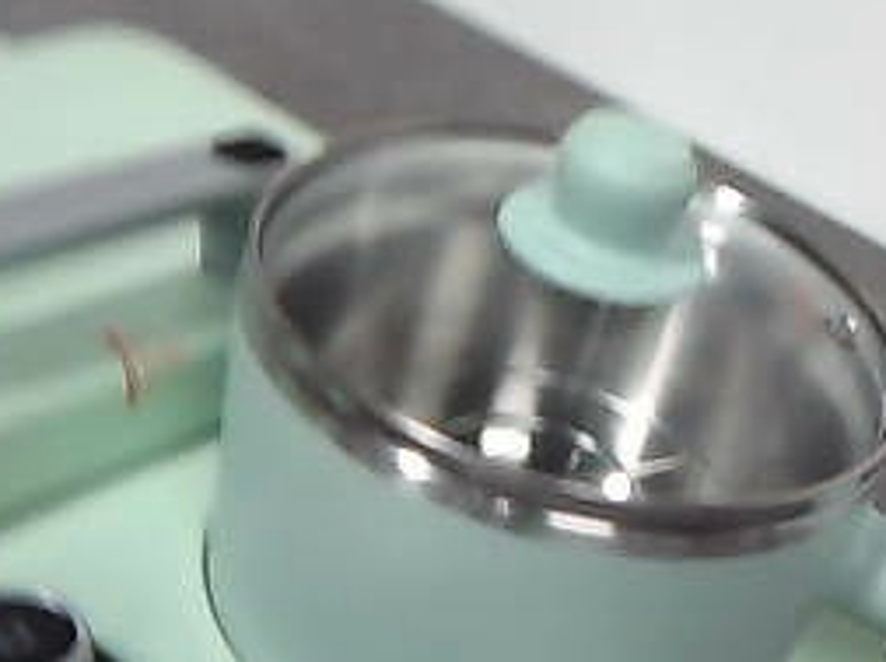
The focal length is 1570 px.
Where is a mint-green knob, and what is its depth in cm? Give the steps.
Position in the image: (597, 229)
Edges: (560, 286), (687, 145)
Size in pixels = √((687 - 560)² + (286 - 145)²) = 190 px
Physical size ≈ 4.0 cm
Depth = focal length · physical size / size in pixels = 1570 · 4.0 / 190 = 33.1 cm
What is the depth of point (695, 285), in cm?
35.2
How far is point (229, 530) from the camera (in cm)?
36.9
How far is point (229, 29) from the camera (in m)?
0.778
